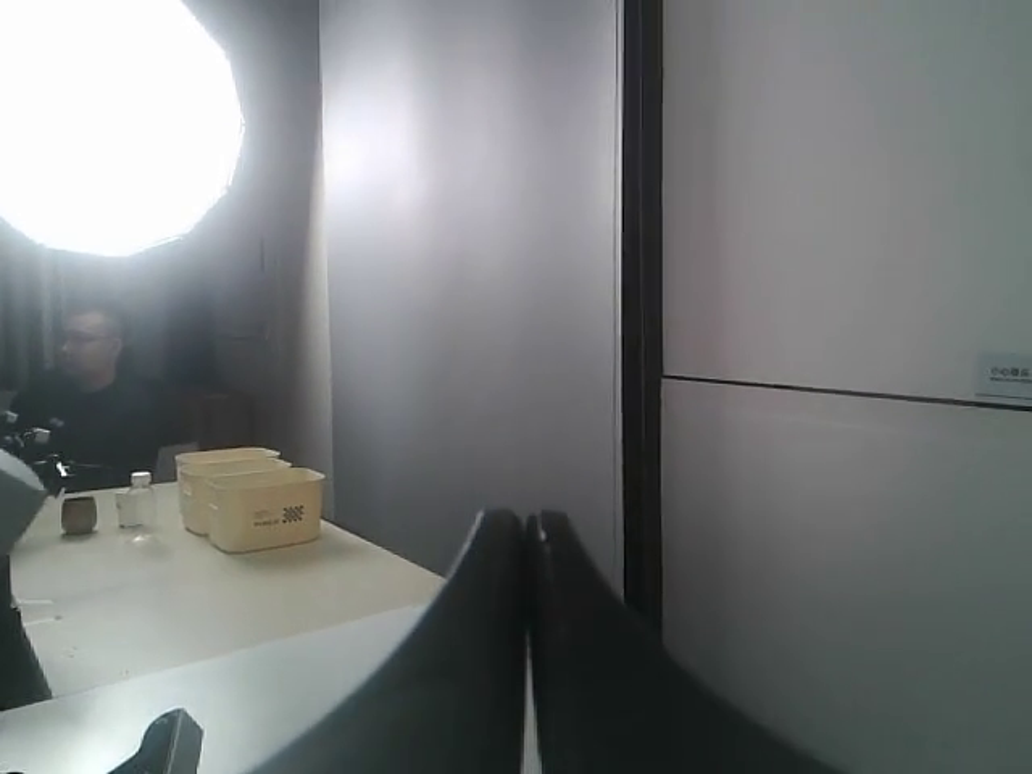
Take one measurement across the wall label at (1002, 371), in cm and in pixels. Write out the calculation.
Actual size ~ 6.7 cm
Endpoints: (1002, 353), (1002, 400)
Apparent size = 400 - 353 = 47 px
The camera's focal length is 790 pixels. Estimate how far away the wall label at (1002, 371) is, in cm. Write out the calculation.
Distance from the camera = focal length * actual size / apparent size = 790 * 6.7 / 47 = 112.6 cm
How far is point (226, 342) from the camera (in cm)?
328.9
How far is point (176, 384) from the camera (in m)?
3.15
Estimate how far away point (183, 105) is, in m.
2.47
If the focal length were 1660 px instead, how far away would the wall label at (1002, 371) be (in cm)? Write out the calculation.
Distance from the camera = focal length * actual size / apparent size = 1660 * 6.7 / 47 = 236.6 cm
